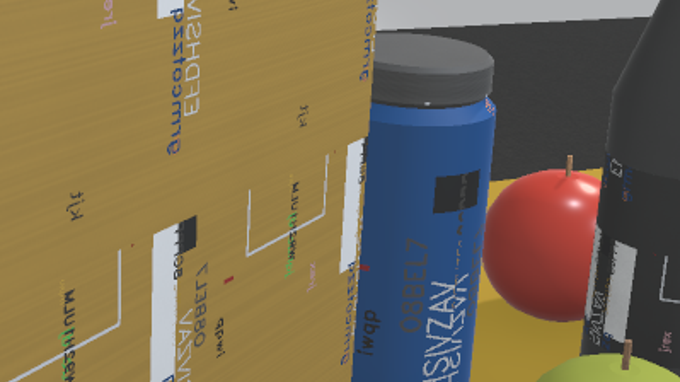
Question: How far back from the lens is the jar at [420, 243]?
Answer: 45.4 cm

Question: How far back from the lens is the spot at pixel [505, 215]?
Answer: 59.3 cm

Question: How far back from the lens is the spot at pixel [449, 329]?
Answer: 47.2 cm

